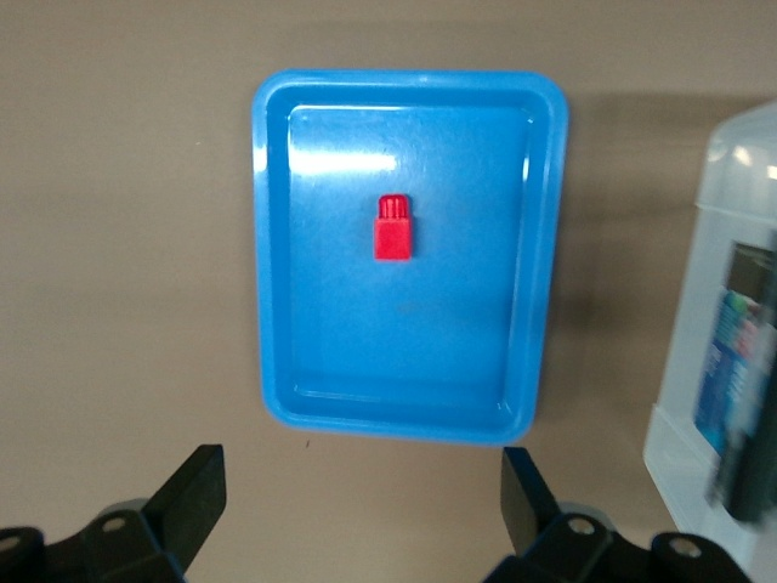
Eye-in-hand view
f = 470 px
Which of the red block @ (391, 228) or the blue tray @ (270, 243) would be the wrong answer to 'which is smaller in real life?'
1) the blue tray 2) the red block
=> 1
Suppose a life-size photo of the red block @ (391, 228) is scaled to the real-world size of the blue tray @ (270, 243). Does it get reduced?
1) no 2) yes
=> 1
